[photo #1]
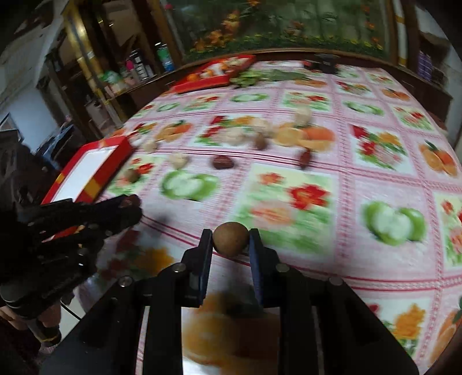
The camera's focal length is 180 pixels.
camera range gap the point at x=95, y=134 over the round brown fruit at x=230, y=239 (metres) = 2.650
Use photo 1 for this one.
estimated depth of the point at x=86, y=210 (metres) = 0.116
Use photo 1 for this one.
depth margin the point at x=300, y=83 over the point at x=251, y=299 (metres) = 0.234
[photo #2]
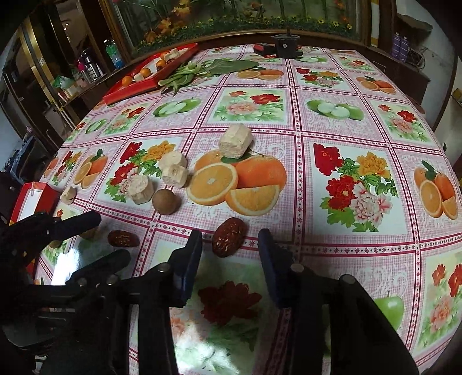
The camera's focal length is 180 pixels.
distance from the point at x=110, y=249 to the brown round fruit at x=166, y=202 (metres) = 0.081
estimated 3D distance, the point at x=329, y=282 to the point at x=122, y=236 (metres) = 0.154
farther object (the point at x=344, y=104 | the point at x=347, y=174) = point at x=344, y=104
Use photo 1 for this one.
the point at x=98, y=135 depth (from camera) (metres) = 2.833
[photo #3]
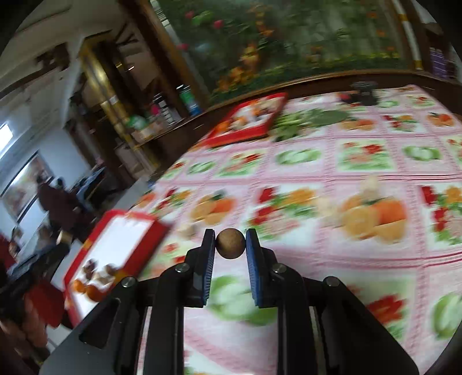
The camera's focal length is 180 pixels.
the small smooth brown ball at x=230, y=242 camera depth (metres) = 0.112
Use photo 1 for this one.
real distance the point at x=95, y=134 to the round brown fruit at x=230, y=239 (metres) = 3.989
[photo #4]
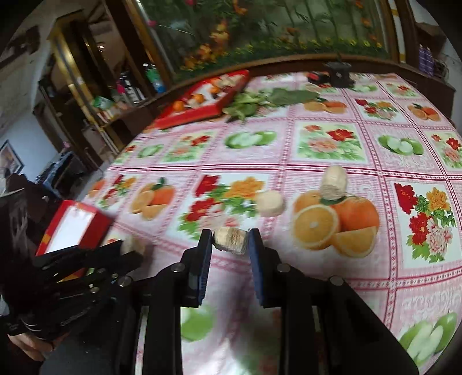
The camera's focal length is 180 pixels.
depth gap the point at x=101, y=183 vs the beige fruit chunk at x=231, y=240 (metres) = 0.231
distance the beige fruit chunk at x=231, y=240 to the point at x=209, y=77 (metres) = 1.283
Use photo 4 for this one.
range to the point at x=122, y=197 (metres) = 0.282
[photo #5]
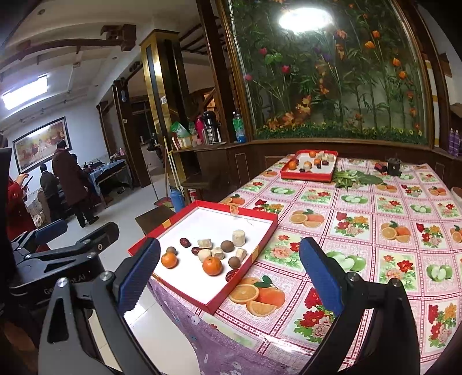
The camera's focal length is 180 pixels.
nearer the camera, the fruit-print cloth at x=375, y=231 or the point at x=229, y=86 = fruit-print cloth at x=375, y=231
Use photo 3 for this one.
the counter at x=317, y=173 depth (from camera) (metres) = 0.236
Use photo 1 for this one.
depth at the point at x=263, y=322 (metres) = 0.100
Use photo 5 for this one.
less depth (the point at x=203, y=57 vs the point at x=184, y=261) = point at x=184, y=261
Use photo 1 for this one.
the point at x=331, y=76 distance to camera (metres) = 0.362
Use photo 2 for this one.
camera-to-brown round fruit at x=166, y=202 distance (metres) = 0.136
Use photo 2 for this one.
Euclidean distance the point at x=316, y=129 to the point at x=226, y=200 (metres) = 0.129
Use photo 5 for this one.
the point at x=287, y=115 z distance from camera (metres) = 1.386
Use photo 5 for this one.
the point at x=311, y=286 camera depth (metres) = 0.233
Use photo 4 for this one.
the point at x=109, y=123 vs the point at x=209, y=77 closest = point at x=209, y=77
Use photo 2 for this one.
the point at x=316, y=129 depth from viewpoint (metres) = 0.174
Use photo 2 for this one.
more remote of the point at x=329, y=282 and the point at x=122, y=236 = point at x=122, y=236
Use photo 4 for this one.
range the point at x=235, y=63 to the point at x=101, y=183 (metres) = 1.147
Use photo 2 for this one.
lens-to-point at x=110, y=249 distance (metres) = 0.139
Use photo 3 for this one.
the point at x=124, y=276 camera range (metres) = 0.204
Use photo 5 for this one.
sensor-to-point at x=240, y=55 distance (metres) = 1.350
